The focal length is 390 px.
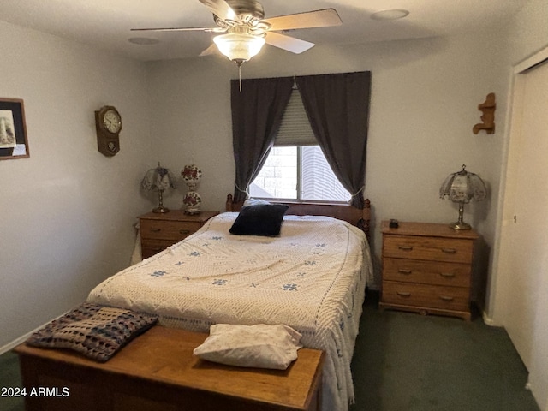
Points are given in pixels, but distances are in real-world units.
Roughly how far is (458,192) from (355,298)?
1380 millimetres

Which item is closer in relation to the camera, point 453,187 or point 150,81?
point 453,187

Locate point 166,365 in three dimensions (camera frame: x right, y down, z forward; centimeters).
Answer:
(-48, 71, 176)

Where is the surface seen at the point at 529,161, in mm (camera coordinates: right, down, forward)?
(1709, -295, 2633)

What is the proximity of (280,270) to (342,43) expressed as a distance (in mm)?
2190

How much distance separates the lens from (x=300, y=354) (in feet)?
5.90

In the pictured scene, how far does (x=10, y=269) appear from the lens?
112 inches

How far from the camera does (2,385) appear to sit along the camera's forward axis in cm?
242

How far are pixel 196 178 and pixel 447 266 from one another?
2466 mm

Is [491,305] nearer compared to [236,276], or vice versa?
[236,276]

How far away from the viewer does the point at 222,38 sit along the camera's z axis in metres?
1.95

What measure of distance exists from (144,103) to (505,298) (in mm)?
3823

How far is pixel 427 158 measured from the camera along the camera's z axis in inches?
139

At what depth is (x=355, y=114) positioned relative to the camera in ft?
11.8

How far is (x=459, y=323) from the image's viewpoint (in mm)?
3148

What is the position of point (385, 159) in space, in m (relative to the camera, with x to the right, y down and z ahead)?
(1.03, -0.42, 3.64)

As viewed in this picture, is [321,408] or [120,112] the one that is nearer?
[321,408]

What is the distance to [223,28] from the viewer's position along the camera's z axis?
2053mm

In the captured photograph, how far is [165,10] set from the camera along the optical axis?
2.57 metres

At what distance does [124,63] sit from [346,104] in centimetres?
221

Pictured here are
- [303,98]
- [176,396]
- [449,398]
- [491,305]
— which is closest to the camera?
[176,396]

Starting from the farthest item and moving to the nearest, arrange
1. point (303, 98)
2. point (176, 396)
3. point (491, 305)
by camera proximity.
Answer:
point (303, 98) → point (491, 305) → point (176, 396)

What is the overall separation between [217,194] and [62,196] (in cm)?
148
